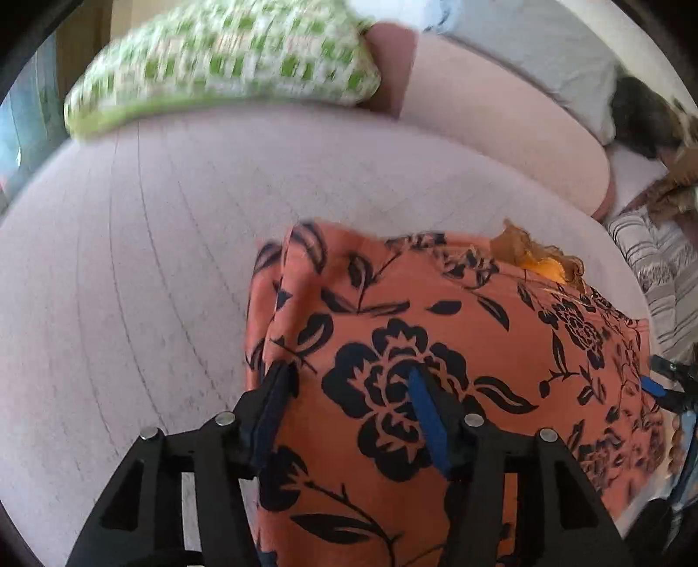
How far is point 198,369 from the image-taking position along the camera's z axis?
0.112 metres

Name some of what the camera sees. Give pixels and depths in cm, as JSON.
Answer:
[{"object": "pale sofa seat", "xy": [131, 261], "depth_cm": 13.0}, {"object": "orange floral garment", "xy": [436, 348], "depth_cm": 11.9}]

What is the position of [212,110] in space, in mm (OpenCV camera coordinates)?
(-179, -249, 254)

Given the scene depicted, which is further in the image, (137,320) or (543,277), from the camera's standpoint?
(543,277)

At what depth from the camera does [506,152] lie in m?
0.446

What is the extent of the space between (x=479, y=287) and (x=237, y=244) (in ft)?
0.499

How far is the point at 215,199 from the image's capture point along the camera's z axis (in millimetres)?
173

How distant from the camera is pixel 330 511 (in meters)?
0.074

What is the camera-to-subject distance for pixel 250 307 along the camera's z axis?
0.405ft

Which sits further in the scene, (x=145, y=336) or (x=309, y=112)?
(x=309, y=112)

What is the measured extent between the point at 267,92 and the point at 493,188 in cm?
34.3

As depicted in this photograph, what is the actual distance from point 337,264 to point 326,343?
4.1cm

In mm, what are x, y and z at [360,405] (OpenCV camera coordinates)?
(5, 43, 100)

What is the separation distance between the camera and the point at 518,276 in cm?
17.0

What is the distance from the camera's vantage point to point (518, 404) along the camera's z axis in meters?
0.111

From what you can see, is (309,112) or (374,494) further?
(309,112)

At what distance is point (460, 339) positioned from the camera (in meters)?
0.124

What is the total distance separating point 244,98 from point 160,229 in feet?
0.902
